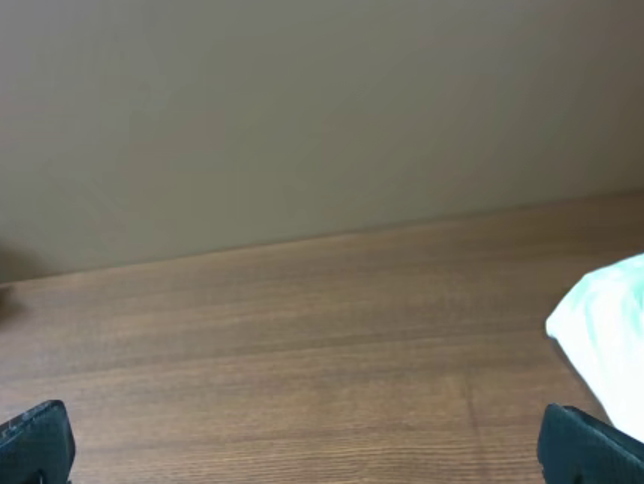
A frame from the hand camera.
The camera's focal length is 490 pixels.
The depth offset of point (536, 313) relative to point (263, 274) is -15 cm.
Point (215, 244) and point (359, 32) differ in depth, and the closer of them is point (359, 32).
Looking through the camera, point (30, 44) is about 53 cm away.
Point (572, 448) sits 8 cm from the camera.
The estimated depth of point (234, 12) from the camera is 52 cm.
